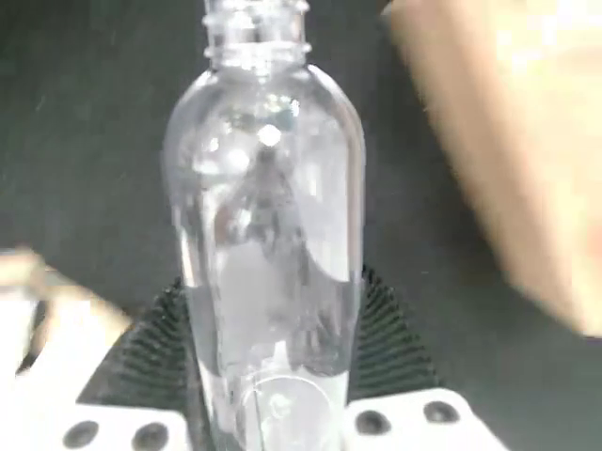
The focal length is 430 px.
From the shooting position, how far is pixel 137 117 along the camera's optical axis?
166 mm

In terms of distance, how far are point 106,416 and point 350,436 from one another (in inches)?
1.71

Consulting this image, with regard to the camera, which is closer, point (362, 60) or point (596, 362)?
point (362, 60)

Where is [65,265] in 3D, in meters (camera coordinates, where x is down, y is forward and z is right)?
(0.018, 0.178, -0.096)

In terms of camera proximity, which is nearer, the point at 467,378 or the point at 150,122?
the point at 150,122

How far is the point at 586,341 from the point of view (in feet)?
0.806

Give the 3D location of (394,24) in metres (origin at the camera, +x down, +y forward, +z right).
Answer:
(-0.080, 0.174, 0.040)

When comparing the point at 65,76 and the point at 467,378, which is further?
the point at 467,378

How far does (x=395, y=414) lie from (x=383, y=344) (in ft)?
0.068

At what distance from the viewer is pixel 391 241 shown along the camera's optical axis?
0.202 m

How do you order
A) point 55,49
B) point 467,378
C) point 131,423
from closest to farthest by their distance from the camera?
point 131,423 < point 55,49 < point 467,378

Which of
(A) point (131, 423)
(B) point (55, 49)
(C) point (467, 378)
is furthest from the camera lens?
(C) point (467, 378)

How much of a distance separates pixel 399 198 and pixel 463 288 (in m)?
0.062

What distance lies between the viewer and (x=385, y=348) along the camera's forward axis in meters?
0.096

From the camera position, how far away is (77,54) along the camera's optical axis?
15.7 centimetres

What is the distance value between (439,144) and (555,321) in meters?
0.127

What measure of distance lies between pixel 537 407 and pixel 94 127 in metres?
0.280

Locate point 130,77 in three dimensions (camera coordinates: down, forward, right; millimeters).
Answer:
(-54, 162, -63)

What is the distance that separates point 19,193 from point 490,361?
241mm

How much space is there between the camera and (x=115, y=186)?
172 mm

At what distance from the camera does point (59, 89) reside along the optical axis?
0.523ft

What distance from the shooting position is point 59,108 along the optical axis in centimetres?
16.1

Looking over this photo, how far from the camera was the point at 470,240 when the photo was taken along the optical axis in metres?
0.211
